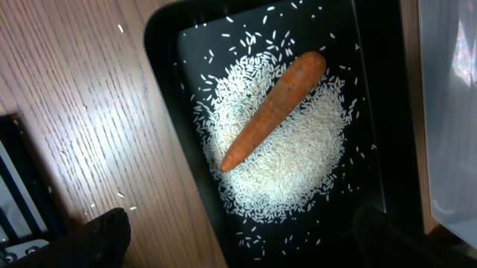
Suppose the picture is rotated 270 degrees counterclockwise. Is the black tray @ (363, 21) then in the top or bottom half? Bottom
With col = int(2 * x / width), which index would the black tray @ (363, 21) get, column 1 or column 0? Column 1
